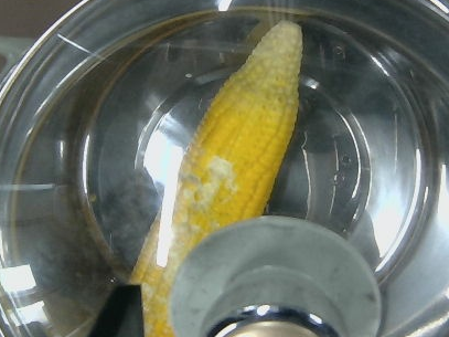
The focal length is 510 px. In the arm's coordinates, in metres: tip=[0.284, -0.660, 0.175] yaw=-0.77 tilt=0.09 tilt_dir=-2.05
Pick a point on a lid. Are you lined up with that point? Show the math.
Lid: at (431, 161)
Where the gripper would land: (295, 293)
Error right in the image ~ 0.079 m
Error up in the image ~ 0.011 m
Image right, in the arm's axes = (cos(yaw), sin(yaw)) = (cos(-0.77), sin(-0.77)) = (0.718, -0.696)
Image up, in the arm's axes = (-sin(yaw), cos(yaw)) = (0.696, 0.718)
Move = error right * image right + error up * image up = 0.079 * (0.718, -0.696) + 0.011 * (0.696, 0.718) = (0.064, -0.047) m
New position = tip + move = (0.284, -0.660) + (0.064, -0.047) = (0.348, -0.707) m
Length of the move = sqrt(0.064**2 + (-0.047)**2) = 0.079 m
Lined up (within 0.02 m)? 0.079 >= 0.02, so no
